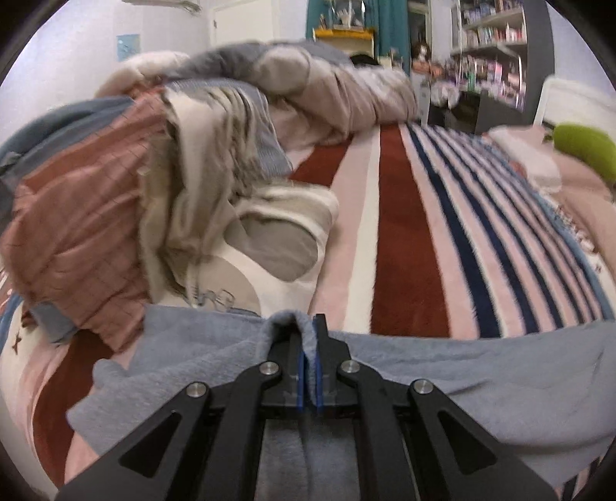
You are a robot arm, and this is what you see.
### Would the surface at (x=407, y=346) be more than 30 cm from the camera in this shot? Answer yes or no.
No.

### How far off is the surface at (x=405, y=289) from whoever took this picture? Tell me briefly.
21.0 cm from the camera.

### Can you tell how far the surface at (x=336, y=377) is from the camera? Tell me briefly.
It's 7.6 cm away.

